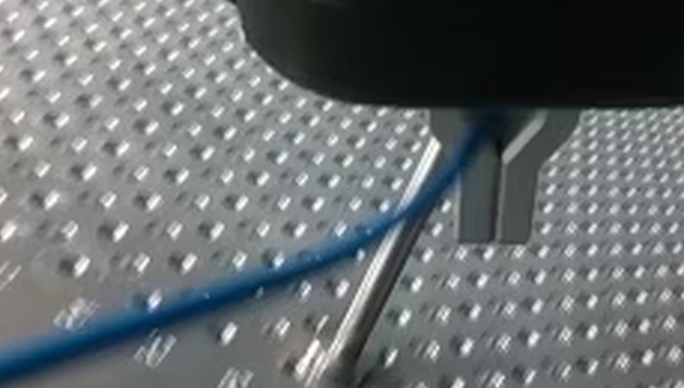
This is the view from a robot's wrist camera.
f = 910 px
Weighing the spot at <643, 288> against the thin upright post at <377, 273> for camera distance, the nearer is the thin upright post at <377, 273>.
Compared with the spot at <79, 362>, the spot at <210, 97> is farther from the lens by 134 mm.
For the spot at <76, 386> versus the spot at <294, 347>, closer to the camera is the spot at <76, 386>.
The camera depth at the spot at <58, 201> is 255 mm.
The estimated distance from the spot at <210, 97> to the thin upright post at <377, 273> is 143 mm.
